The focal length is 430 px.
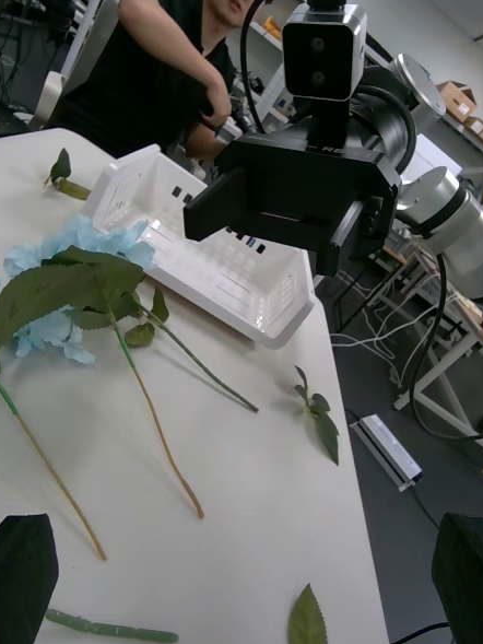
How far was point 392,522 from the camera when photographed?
184.3 cm

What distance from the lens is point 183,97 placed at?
1.307m

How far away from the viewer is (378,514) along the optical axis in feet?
5.997

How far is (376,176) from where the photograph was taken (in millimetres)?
239

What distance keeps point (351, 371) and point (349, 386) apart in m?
0.202

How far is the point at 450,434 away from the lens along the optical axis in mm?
2863

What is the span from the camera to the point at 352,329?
3309 mm

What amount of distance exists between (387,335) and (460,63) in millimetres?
3158

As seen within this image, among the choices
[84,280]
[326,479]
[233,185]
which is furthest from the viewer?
[326,479]

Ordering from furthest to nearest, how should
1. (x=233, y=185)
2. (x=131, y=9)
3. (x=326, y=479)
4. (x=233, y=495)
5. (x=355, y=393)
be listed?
(x=355, y=393) → (x=131, y=9) → (x=326, y=479) → (x=233, y=495) → (x=233, y=185)

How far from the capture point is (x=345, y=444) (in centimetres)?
64.6

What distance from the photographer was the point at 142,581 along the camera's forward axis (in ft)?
1.081

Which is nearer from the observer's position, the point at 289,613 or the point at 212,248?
the point at 289,613

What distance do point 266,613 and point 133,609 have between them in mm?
122

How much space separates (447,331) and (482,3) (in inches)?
126.73

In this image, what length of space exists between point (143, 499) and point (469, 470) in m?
2.825

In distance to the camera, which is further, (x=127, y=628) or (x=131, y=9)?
(x=131, y=9)

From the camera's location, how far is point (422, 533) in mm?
1906

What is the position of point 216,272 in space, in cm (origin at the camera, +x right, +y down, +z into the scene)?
(-4.7, -9.4, 81.8)

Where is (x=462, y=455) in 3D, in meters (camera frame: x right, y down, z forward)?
(1.442, 0.870, 2.770)

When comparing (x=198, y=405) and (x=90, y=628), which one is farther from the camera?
(x=198, y=405)

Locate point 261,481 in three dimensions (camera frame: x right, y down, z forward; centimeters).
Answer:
(2.3, 17.9, 48.3)

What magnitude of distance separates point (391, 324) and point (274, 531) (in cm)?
364.6
